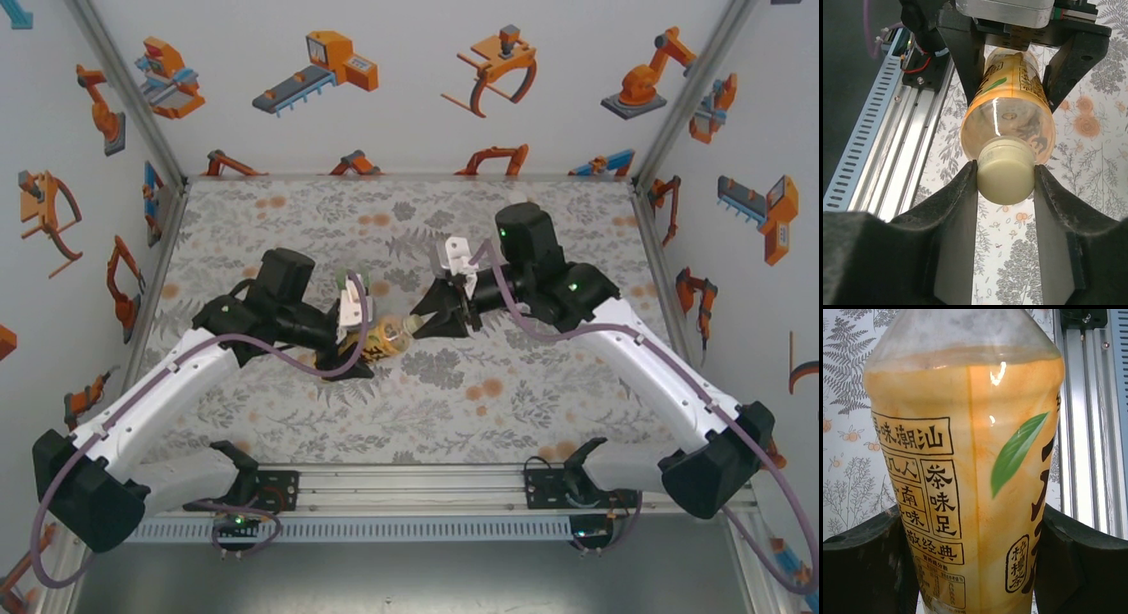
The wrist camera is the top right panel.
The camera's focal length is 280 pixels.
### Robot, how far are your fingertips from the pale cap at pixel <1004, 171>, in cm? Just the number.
1.6

